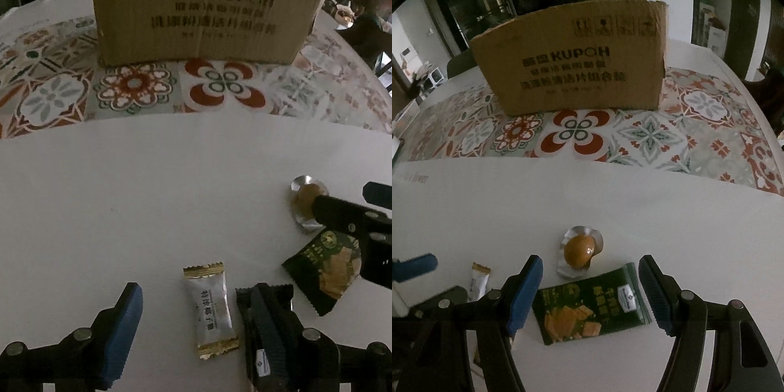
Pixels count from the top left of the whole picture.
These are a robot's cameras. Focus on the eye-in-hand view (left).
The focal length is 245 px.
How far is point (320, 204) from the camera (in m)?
0.135
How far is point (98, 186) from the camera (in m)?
0.165
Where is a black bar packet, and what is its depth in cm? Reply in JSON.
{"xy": [265, 389], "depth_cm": 12.2}
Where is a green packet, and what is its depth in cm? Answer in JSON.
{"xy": [323, 274], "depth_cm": 15.2}
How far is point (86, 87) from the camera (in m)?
0.198
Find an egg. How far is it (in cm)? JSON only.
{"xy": [303, 198], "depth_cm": 17.1}
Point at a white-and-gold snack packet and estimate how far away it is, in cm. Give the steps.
Pixel: (210, 312)
Edges: (194, 313), (229, 307)
Span in the image = √((229 − 194)² + (313 − 307)²) = 36 px
True span ≈ 2.1 cm
Distance = focal length × true span ÷ span in the image = 245 × 2.1 ÷ 36 = 14.3 cm
